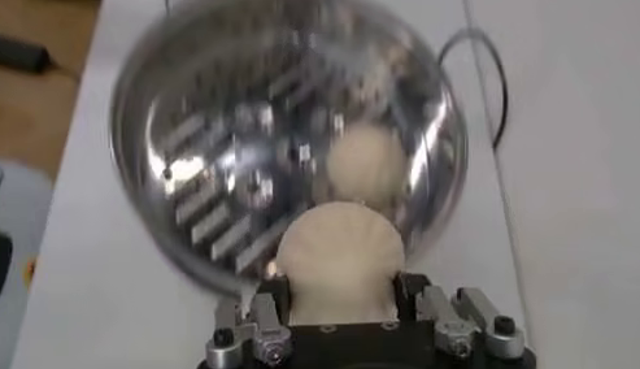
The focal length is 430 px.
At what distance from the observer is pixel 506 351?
0.145m

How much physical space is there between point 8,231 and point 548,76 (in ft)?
3.623

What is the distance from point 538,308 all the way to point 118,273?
53.2cm

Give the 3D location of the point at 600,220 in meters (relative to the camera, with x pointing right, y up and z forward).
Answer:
(0.371, -0.047, 0.560)

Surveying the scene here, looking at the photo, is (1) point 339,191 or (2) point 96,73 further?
(2) point 96,73

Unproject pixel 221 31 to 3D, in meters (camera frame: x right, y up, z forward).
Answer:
(-0.099, 0.152, 0.427)

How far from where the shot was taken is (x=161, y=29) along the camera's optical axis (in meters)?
0.371

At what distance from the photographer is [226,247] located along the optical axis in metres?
0.382

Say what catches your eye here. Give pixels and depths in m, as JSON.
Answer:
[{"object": "steel basket", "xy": [281, 148], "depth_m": 0.427}]

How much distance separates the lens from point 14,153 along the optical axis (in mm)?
1262

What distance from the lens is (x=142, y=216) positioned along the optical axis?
0.323 metres

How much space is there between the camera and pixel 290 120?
0.441 metres

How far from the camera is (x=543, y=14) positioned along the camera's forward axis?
2.074 feet

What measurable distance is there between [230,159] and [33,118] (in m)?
1.217

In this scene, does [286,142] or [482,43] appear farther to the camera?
[482,43]

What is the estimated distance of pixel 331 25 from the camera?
1.473 feet

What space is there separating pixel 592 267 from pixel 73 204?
0.660 m

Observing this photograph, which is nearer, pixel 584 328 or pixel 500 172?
pixel 584 328
